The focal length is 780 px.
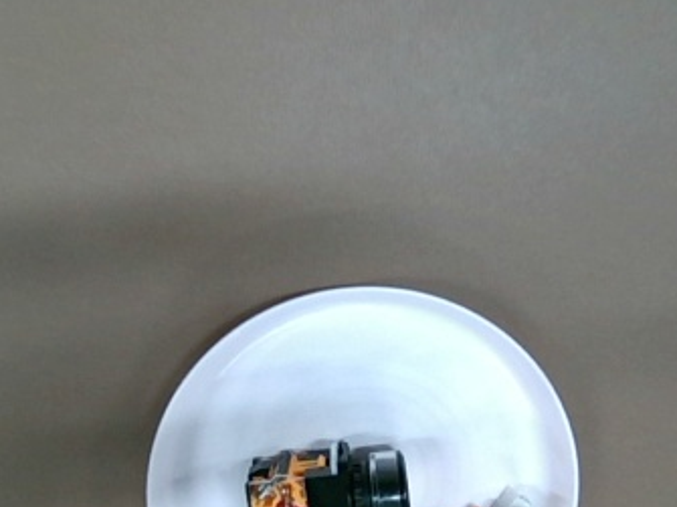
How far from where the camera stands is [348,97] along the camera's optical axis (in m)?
0.322

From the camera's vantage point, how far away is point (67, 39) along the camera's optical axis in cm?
31.5

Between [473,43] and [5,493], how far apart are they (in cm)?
27.8

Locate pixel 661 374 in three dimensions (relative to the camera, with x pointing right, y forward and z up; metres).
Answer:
(0.144, 0.343, -0.054)

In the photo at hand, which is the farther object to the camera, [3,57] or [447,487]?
[447,487]

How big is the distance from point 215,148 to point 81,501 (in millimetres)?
166

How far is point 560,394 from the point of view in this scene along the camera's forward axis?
343 mm

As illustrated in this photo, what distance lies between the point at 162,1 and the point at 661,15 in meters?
0.201

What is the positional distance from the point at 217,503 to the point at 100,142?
0.533 feet

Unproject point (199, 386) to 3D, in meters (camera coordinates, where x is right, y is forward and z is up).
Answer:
(-0.059, 0.326, -0.056)

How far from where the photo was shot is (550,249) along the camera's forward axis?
334 millimetres

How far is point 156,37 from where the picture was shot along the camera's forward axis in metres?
0.316

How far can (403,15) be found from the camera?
31.9 cm

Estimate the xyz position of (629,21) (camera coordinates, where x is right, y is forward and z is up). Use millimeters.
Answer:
(118, 323, 94)

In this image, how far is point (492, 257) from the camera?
1.094ft

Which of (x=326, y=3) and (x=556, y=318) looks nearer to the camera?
(x=326, y=3)

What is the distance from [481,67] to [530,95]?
23mm

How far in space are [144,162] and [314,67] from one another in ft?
0.259

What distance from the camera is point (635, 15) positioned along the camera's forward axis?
323 millimetres

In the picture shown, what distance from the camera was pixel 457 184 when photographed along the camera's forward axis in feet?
1.079
